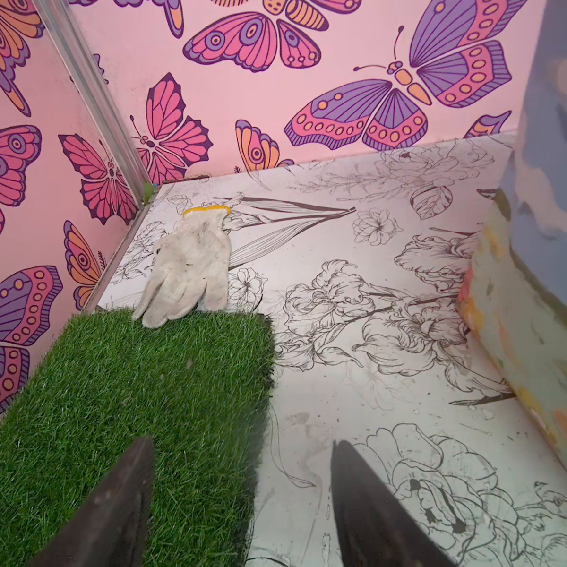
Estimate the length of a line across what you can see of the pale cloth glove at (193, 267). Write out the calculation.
True size ≈ 10.3 cm
Edges: (153, 264), (228, 270)
Size in the image = √((228 − 153)² + (270 − 264)²) = 75 px
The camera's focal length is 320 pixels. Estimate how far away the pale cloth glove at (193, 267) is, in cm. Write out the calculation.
Distance from the camera = focal length × true size / size in the image = 320 × 10.3 / 75 = 43.9 cm
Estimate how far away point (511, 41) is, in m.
0.402
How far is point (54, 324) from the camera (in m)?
0.451
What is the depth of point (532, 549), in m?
0.188
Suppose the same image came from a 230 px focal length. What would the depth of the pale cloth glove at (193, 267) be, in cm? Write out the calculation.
Distance from the camera = focal length × true size / size in the image = 230 × 10.3 / 75 = 31.6 cm
